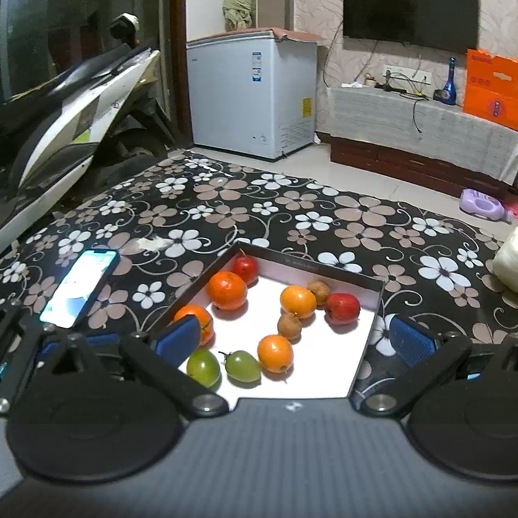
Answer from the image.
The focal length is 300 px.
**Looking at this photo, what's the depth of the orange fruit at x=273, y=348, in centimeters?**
23.7 cm

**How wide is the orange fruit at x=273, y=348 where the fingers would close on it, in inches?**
1.1 in

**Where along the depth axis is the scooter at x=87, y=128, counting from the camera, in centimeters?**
83.2 cm

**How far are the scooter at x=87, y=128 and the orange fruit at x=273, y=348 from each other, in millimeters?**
1084 mm

